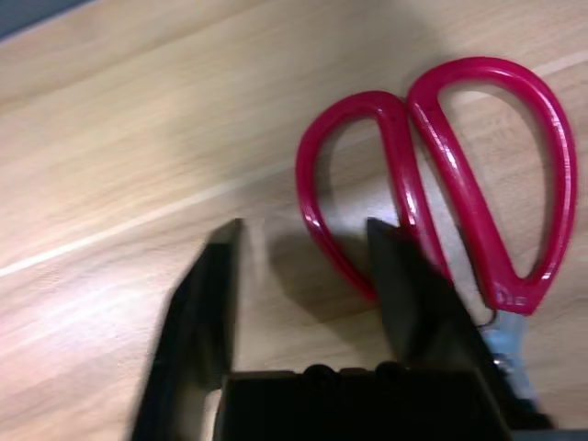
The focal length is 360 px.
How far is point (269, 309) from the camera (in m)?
0.154
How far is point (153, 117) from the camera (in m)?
0.162
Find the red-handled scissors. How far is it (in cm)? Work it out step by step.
Location: (511, 293)
Edges: (464, 59), (553, 278)
Span in pixels = √((553 - 464)² + (278 - 59)²) = 236 px
True span ≈ 8.4 cm
Distance = focal length × true span / span in pixels = 360 × 8.4 / 236 = 12.8 cm
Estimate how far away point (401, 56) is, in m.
0.142
